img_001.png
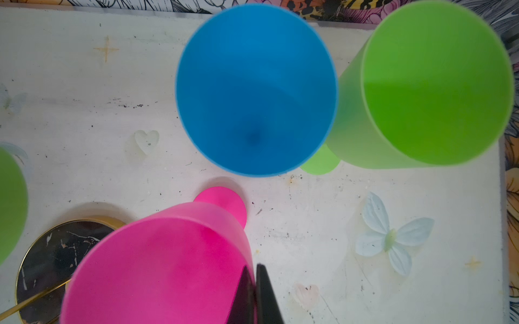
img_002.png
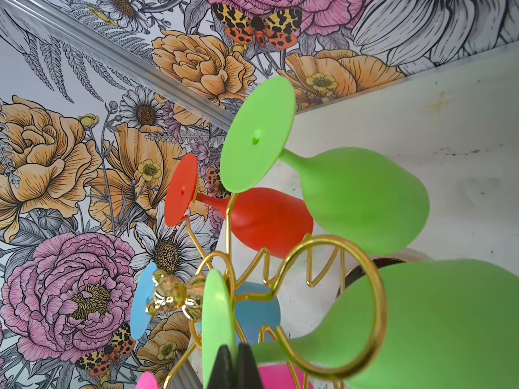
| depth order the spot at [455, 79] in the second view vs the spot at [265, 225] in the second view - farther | the spot at [455, 79] in the second view |
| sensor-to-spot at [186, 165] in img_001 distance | 253 mm |
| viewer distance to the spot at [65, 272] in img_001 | 222 mm |
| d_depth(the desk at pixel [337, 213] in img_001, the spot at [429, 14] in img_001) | 156 mm |
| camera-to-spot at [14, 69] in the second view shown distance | 526 mm |
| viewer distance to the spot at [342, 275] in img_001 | 252 mm |
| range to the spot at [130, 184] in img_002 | 675 mm |
